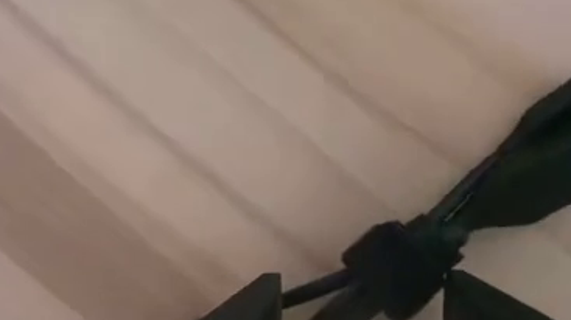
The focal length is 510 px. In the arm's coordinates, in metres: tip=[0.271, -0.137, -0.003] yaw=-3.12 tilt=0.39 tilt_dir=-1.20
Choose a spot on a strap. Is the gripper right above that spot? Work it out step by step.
Strap: pixel (394, 269)
Where the gripper would land: (368, 290)
Offset right in the picture ≈ 0.005 m
Offset up in the picture ≈ 0.005 m
Picture right, in the arm's axes = (cos(yaw), sin(yaw)) = (cos(-3.12), sin(-3.12)) = (-1.000, -0.022)
Picture up, in the arm's axes = (-sin(yaw), cos(yaw)) = (0.022, -1.000)
Move = offset right * picture right + offset up * picture up = 0.005 * (-1.000, -0.022) + 0.005 * (0.022, -1.000) = (-0.005, -0.005) m
Goal = tip + move = (0.271, -0.137) + (-0.005, -0.005) = (0.266, -0.142) m
Distance to move = sqrt((-0.005)^2 + (-0.005)^2) = 0.007 m
Lined up (within 0.02 m)? 0.007 < 0.02, so yes
